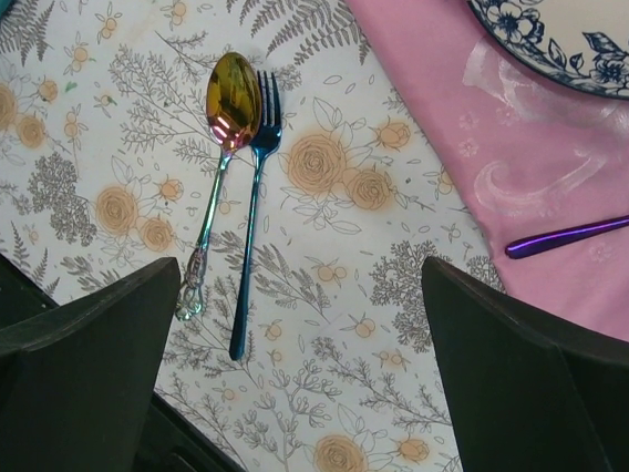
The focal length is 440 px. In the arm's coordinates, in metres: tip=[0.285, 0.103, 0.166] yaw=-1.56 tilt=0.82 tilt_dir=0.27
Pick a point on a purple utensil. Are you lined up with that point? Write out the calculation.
Purple utensil: at (532, 245)
Spot straight below the gripper: (363, 220)
Offset right in the picture ~ 0.105 m
Offset up in the picture ~ -0.012 m
Picture right, in the arm's axes = (cos(yaw), sin(yaw)) = (cos(-1.56), sin(-1.56)) = (0.011, -1.000)
Picture up, in the arm's axes = (-sin(yaw), cos(yaw)) = (1.000, 0.011)
Move = offset right * picture right + offset up * picture up = 0.105 * (0.011, -1.000) + (-0.012) * (1.000, 0.011) = (-0.011, -0.105) m
Goal = tip + move = (0.285, 0.103) + (-0.011, -0.105) = (0.274, -0.002) m
Distance to move = sqrt((-0.011)**2 + (-0.105)**2) = 0.106 m
Lined up (within 0.02 m)? 0.106 >= 0.02, so no
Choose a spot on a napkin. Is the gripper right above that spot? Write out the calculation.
Napkin: at (542, 156)
Spot straight below the gripper: (363, 220)
Offset right in the picture ~ 0.107 m
Offset up in the picture ~ 0.042 m
Picture right, in the arm's axes = (cos(yaw), sin(yaw)) = (cos(-1.56), sin(-1.56)) = (0.011, -1.000)
Picture up, in the arm's axes = (-sin(yaw), cos(yaw)) = (1.000, 0.011)
Move = offset right * picture right + offset up * picture up = 0.107 * (0.011, -1.000) + 0.042 * (1.000, 0.011) = (0.043, -0.107) m
Goal = tip + move = (0.285, 0.103) + (0.043, -0.107) = (0.328, -0.004) m
Distance to move = sqrt(0.043**2 + (-0.107)**2) = 0.115 m
Lined up (within 0.02 m)? 0.115 >= 0.02, so no
